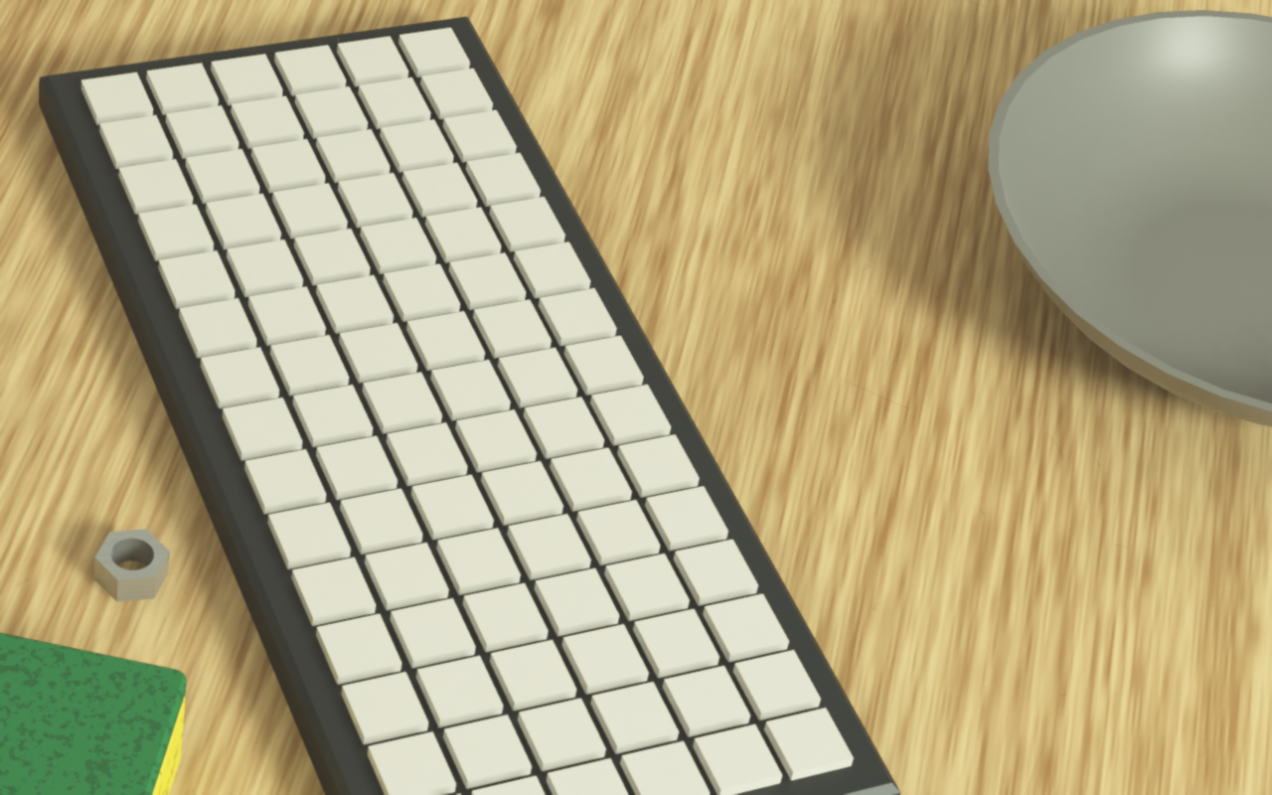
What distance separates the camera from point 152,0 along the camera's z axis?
96.7 centimetres

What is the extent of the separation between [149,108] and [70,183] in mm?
30

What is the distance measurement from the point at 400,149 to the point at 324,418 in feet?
0.359

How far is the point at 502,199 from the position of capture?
0.903m

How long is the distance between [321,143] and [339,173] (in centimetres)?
1.3

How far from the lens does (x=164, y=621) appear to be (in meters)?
0.798

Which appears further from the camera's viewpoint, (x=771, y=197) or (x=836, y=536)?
(x=771, y=197)

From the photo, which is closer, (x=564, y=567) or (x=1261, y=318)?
(x=564, y=567)

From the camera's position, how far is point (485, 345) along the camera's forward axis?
863 millimetres

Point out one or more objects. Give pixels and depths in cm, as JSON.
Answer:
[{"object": "keyboard", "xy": [440, 433], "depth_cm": 83.4}]

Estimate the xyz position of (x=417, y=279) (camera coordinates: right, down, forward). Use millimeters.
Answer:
(-59, -32, 873)

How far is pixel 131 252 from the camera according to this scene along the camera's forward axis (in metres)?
0.868

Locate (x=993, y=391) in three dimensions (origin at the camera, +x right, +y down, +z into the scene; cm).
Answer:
(9.9, -0.2, 90.0)

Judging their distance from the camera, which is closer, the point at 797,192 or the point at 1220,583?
the point at 1220,583

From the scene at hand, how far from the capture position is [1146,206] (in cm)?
96.0

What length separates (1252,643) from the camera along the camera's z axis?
846 mm

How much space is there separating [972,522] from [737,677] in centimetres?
10.1

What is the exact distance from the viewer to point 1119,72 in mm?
968
